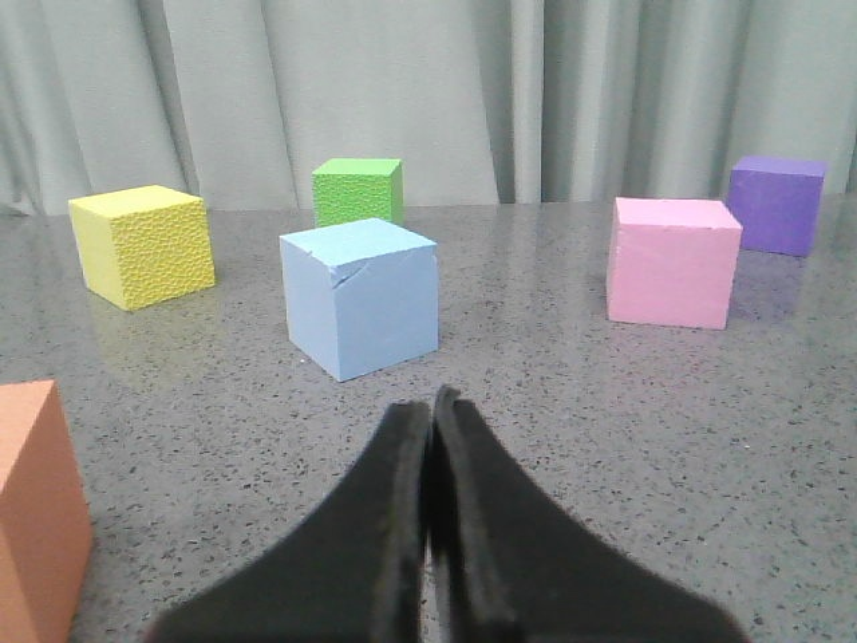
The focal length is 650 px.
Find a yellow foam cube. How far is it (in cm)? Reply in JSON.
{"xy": [142, 244], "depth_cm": 40.0}
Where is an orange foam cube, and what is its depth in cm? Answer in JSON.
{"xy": [39, 503], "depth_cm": 17.7}
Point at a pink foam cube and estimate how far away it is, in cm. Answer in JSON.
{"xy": [672, 261], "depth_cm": 36.1}
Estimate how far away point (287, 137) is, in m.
0.62
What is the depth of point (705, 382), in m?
0.32
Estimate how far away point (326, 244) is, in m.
0.33
